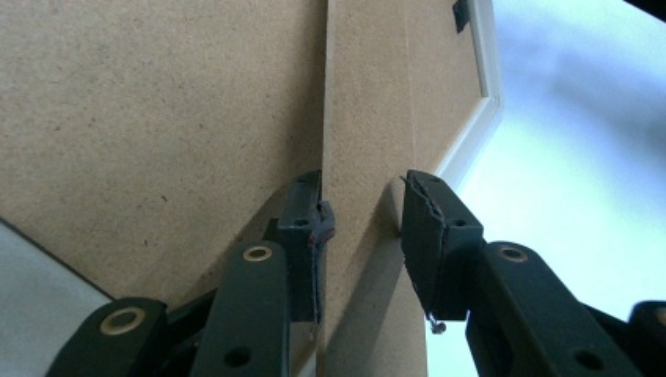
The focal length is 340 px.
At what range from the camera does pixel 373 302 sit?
92mm

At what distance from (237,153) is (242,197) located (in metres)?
0.016

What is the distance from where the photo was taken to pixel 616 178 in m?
0.242

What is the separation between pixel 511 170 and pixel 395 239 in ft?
0.527

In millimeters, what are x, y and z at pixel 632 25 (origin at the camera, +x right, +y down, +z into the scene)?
(304, -166, 345)

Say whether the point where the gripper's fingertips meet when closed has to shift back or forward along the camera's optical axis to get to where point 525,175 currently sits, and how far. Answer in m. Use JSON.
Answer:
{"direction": "forward", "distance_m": 0.114}

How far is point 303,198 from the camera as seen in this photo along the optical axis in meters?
0.090

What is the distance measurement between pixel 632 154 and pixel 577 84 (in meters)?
0.072

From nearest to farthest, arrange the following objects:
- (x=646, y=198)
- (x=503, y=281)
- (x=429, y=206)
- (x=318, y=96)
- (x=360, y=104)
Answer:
(x=503, y=281)
(x=429, y=206)
(x=360, y=104)
(x=318, y=96)
(x=646, y=198)

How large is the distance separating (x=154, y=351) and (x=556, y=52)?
0.365 meters

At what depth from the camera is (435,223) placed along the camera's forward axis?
0.262 ft

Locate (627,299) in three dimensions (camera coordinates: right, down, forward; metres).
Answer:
(0.173, 0.065, 0.199)

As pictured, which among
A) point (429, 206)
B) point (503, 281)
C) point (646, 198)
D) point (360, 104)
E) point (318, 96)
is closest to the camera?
point (503, 281)

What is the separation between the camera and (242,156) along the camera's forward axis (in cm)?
12.4

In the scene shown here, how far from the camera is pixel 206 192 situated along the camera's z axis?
114 mm

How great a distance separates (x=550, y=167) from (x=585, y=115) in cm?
7.2

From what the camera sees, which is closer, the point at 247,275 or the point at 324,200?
the point at 247,275

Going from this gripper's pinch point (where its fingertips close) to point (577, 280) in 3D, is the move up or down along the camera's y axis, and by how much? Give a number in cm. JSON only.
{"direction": "down", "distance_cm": 4.6}

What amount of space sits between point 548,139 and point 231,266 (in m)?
0.259

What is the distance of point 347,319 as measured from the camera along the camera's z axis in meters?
0.087

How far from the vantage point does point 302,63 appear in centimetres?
14.2

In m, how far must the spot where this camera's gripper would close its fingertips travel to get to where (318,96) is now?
0.057

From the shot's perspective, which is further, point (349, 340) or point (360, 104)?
point (360, 104)

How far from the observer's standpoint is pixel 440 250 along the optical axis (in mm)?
77

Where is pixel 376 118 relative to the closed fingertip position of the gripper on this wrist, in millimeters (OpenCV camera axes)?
(5, -31, 0)

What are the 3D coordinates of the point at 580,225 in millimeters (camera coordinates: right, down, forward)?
(159, 23, 217)
